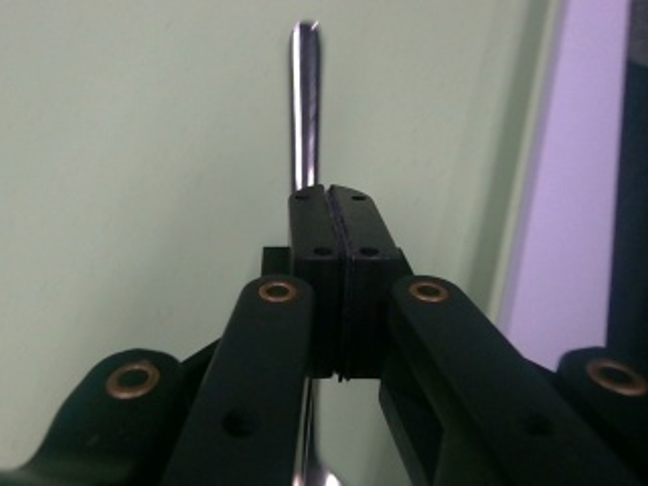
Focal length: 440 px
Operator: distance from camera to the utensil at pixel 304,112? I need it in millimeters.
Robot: Roughly 144 millimeters
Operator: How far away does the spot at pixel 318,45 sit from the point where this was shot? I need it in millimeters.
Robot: Roughly 154 millimeters
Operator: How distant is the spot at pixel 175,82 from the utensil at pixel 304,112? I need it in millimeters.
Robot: Roughly 47 millimeters
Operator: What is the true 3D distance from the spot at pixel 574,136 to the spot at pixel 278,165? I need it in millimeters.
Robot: Roughly 93 millimeters
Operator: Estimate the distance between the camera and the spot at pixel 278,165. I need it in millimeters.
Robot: Roughly 138 millimeters
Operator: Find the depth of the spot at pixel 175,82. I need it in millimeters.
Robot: Roughly 149 millimeters
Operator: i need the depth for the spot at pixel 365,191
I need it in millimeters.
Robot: Roughly 135 millimeters
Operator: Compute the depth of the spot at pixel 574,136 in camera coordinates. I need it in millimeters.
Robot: Roughly 141 millimeters
